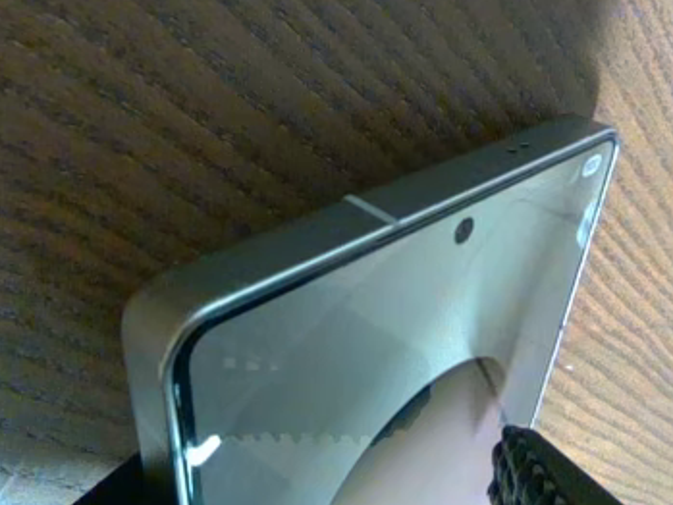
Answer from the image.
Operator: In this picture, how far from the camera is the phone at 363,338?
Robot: 7.7 centimeters.
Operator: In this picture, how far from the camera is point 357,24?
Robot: 7.5 centimeters.
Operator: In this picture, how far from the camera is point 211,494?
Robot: 7.2 centimeters.
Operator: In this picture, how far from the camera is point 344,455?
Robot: 8.7 centimeters.
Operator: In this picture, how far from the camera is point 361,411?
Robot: 8.4 centimeters.
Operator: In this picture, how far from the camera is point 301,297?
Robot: 6.7 centimeters.
